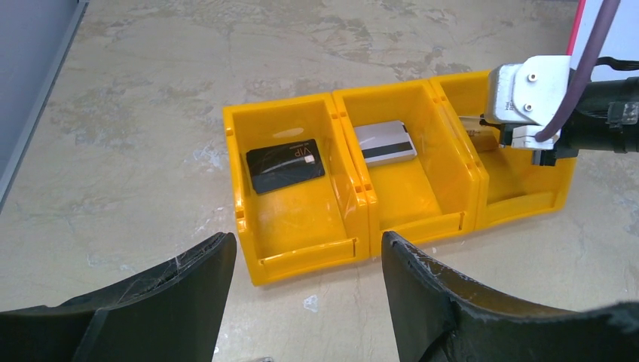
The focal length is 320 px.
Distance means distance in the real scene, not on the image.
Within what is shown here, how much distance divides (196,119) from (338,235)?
0.240 meters

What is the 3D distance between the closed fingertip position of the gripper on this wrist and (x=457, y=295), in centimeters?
8.2

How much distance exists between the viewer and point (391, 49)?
51.2 cm

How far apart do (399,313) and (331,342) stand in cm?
23.3

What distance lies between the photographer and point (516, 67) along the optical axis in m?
0.220

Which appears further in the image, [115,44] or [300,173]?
[115,44]

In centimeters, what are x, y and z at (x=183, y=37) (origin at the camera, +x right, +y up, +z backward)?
(-21.5, 22.3, -48.9)

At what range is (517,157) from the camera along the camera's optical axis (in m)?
0.412

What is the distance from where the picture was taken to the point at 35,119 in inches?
16.43

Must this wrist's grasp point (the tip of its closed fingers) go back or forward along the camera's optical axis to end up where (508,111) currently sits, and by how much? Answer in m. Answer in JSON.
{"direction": "forward", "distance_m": 0.076}

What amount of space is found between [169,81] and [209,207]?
20.5cm

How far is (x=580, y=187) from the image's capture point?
0.425 m

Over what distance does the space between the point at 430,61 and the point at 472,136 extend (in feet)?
0.499

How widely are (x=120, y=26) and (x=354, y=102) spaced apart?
39.2 centimetres

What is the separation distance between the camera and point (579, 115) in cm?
25.4

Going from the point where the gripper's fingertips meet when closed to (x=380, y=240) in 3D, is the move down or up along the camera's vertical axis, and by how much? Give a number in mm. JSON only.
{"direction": "down", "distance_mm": 31}

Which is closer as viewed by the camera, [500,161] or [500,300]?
[500,300]

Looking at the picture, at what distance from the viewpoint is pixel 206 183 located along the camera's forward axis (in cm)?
38.4

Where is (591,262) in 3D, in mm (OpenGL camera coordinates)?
(316, -93, -378)

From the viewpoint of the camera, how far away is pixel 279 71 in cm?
47.2

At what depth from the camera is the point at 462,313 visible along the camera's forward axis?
6.5 centimetres

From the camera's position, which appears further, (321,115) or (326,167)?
(326,167)

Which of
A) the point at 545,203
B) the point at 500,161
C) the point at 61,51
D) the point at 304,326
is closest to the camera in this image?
the point at 304,326

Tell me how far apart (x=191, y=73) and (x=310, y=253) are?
12.56 inches

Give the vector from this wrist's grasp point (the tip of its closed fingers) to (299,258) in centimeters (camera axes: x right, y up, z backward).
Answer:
(-1.6, -4.6, -16.3)

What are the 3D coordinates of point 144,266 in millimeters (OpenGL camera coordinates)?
(-188, -86, -336)

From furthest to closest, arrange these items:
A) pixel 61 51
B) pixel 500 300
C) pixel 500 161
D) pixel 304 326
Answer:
pixel 61 51 → pixel 500 161 → pixel 304 326 → pixel 500 300
